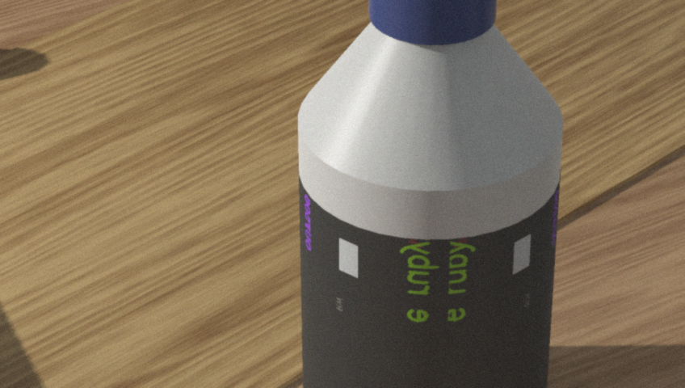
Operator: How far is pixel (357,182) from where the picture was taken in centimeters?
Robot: 48.1
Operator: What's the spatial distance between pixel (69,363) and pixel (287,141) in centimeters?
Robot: 13.0
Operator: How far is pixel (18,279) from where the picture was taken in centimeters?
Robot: 60.8
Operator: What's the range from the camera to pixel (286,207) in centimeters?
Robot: 63.9
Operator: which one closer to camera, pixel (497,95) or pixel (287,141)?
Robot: pixel (497,95)
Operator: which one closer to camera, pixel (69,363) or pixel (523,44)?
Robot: pixel (69,363)
